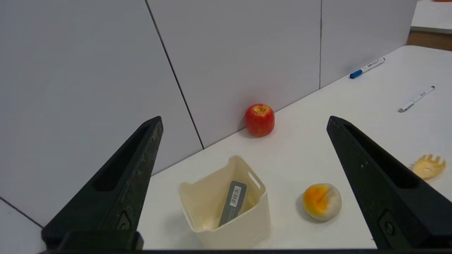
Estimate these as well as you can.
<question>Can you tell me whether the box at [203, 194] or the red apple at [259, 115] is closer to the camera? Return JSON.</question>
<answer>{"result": "box"}</answer>
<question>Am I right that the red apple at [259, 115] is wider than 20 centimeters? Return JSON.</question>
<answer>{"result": false}</answer>
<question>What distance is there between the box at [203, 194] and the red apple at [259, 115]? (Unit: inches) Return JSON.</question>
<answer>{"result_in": 9.9}</answer>
